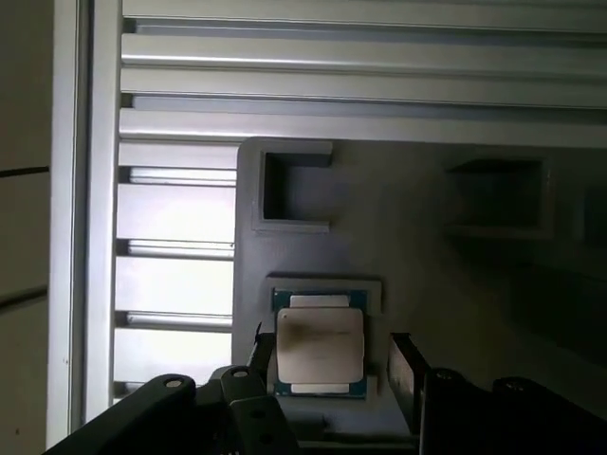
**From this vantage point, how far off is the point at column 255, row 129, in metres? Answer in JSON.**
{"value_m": 0.199}

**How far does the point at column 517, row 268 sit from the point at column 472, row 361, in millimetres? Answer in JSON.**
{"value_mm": 54}

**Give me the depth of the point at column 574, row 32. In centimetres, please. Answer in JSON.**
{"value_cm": 19.6}

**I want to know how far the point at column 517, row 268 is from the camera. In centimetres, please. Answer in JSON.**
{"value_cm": 19.1}

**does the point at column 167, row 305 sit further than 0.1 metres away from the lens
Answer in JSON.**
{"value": true}

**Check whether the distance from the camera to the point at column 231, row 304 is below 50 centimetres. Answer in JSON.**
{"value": true}

